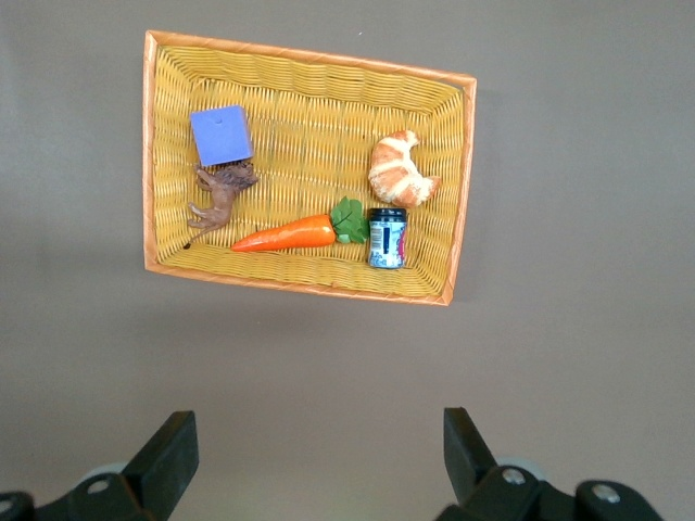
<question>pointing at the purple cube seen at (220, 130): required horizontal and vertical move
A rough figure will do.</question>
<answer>Left 14 cm / up 18 cm.</answer>
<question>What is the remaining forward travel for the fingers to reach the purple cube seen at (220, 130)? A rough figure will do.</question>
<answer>36 cm.</answer>
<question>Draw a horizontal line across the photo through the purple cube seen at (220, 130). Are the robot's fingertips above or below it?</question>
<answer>Below.</answer>
